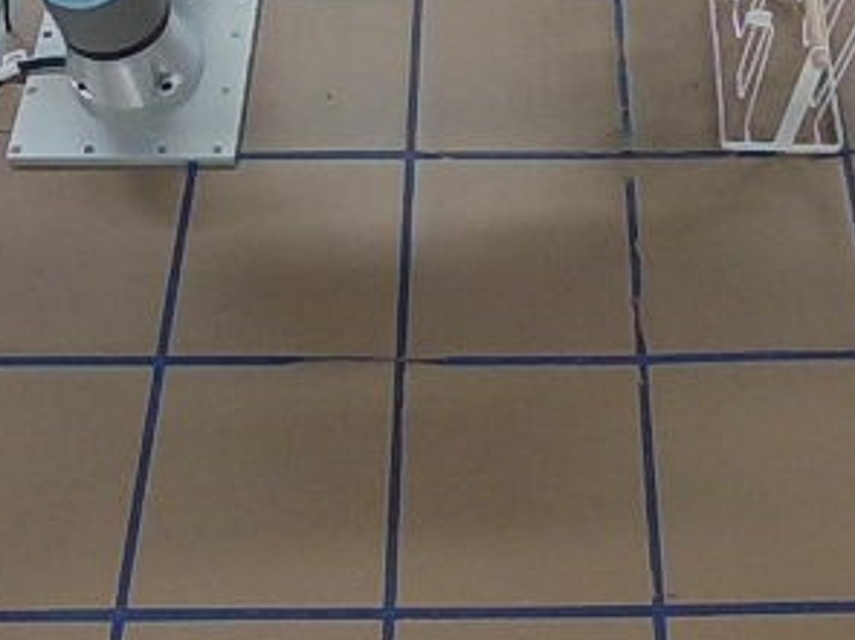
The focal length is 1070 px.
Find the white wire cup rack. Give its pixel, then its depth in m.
(786, 41), 1.234 m
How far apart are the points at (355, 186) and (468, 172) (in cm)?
12.4
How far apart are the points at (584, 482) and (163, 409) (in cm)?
41.2
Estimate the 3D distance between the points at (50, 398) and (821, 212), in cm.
80.9
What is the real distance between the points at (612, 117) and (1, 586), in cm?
76.1
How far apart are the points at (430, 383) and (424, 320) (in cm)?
6.7
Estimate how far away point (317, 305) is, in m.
1.094
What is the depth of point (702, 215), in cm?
114.3
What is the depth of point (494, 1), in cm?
129.2
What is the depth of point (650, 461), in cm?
101.1
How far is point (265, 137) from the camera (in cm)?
119.6
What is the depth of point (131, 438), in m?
1.027
